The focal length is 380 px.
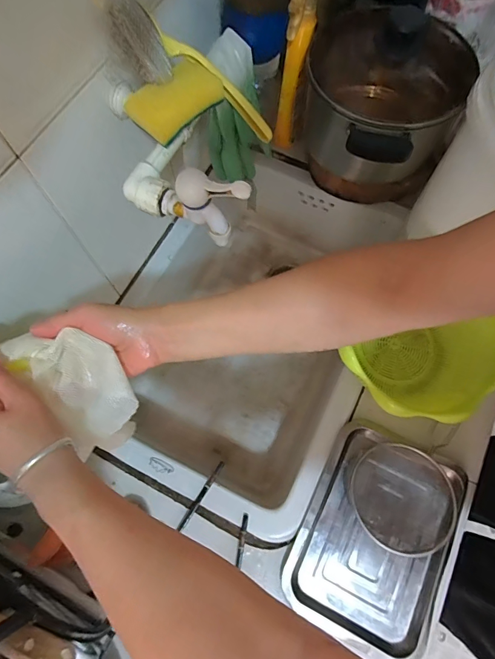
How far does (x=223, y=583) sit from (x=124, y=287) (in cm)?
49.1

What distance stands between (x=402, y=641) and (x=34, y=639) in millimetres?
410

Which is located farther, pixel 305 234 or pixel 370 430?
pixel 305 234

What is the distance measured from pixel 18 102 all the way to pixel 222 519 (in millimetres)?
551

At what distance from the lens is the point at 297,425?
2.383 ft

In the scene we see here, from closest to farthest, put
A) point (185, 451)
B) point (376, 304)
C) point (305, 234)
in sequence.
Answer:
1. point (376, 304)
2. point (185, 451)
3. point (305, 234)

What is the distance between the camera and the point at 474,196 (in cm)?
47.4

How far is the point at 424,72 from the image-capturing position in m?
0.538

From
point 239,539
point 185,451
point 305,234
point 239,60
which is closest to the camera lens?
point 239,60

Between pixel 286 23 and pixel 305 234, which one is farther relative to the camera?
pixel 305 234

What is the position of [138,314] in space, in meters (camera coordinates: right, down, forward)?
(-0.102, -0.014, 0.360)

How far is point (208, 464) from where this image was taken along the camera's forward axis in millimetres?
695

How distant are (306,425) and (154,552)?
0.520m

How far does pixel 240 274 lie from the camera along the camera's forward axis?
840 millimetres

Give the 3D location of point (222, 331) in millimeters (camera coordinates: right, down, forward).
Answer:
(-22, 1, 350)

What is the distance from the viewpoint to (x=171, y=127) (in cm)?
40.6

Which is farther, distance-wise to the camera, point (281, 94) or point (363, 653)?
point (281, 94)

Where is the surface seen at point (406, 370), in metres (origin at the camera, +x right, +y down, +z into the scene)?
(0.240, 0.062, 0.578)

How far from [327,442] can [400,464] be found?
121 millimetres

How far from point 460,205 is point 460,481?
366mm

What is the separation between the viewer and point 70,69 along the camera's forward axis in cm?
39.1

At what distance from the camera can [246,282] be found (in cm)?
83.5

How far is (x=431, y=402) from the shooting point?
52.4 centimetres
